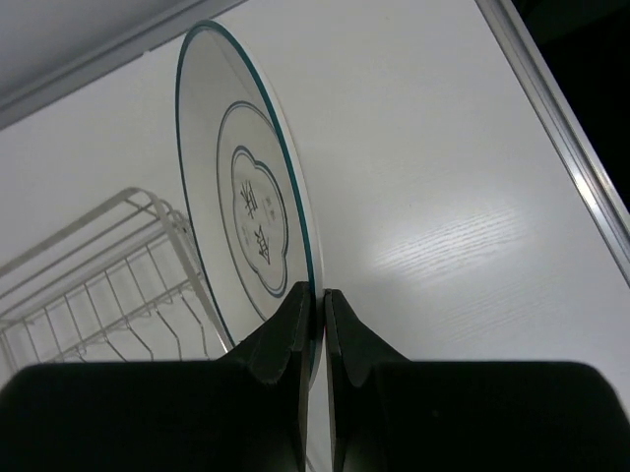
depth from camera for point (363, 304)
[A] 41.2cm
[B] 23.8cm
A
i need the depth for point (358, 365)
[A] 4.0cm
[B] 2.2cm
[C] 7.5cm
C
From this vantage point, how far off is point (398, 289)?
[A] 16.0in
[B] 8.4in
A
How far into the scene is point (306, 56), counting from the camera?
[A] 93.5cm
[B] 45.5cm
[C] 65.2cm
B
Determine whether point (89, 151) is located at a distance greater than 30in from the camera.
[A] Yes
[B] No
B
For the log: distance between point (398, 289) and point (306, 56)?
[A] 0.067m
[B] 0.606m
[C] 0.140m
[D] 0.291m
D
